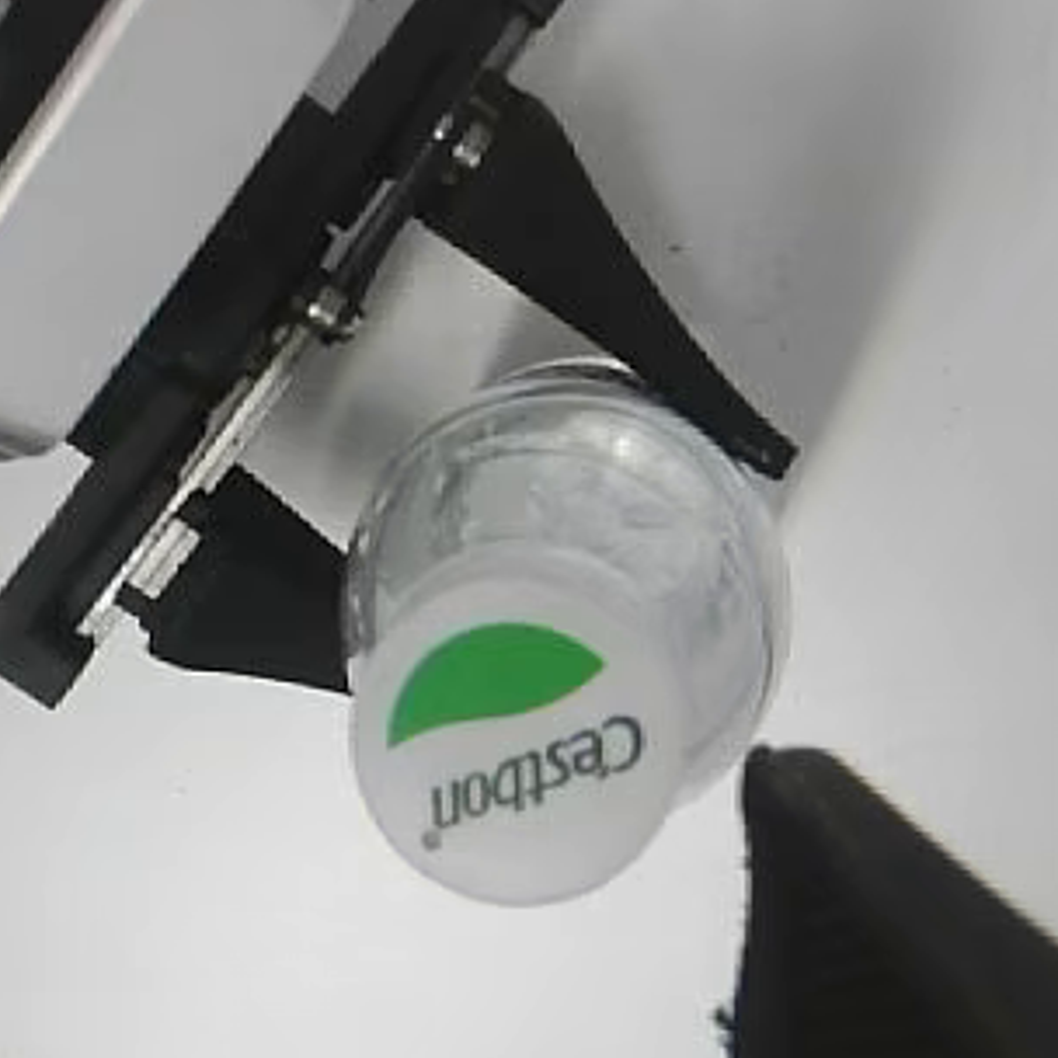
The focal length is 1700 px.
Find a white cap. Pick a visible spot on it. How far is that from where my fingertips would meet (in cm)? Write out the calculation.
Where the fingertips would meet: pixel (351, 894), depth ≈ 12.1 cm
White cap: pixel (516, 708), depth ≈ 15.0 cm
Forward = object depth − fingertip depth = 15.0 − 12.1 = 2.9 cm
Right of the fingertips ≈ 1.4 cm
Down from the fingertips ≈ -1.0 cm
Total distance = √(forward² + right² + down²) = √(2.9² + 1.4² + (-1.0)²) = 3.4 cm
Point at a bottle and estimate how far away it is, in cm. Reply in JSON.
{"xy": [562, 586], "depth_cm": 15.2}
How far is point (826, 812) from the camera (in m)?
0.106
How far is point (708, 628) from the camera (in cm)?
20.2
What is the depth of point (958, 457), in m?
0.308
